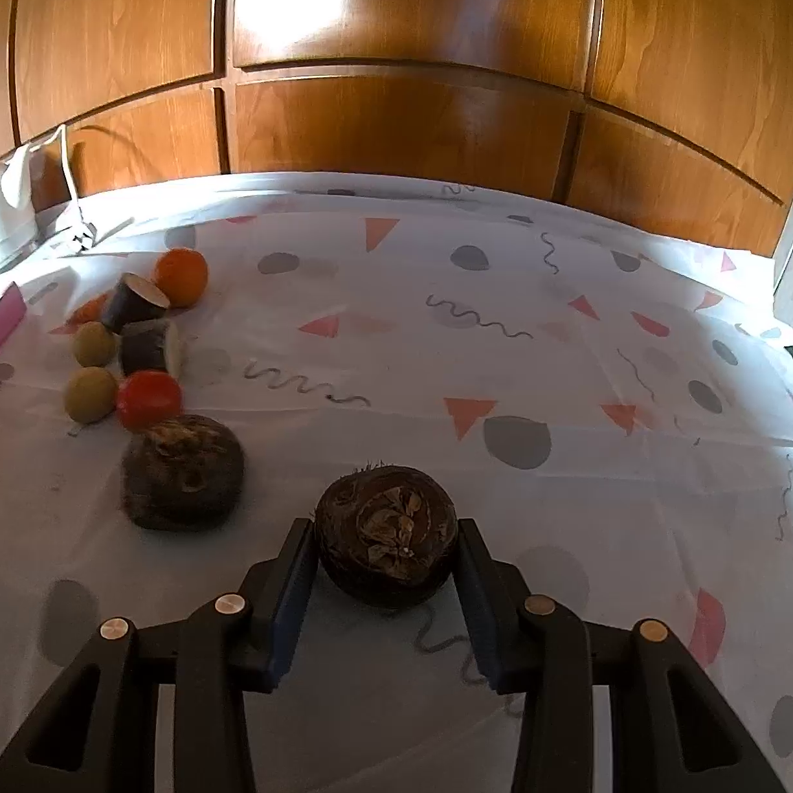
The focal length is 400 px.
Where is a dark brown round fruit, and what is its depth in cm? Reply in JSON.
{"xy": [386, 524], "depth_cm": 10.4}
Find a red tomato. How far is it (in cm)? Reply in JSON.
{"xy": [149, 398], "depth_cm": 14.3}
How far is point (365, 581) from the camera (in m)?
0.099
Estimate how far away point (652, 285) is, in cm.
26.6
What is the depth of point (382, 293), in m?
0.240
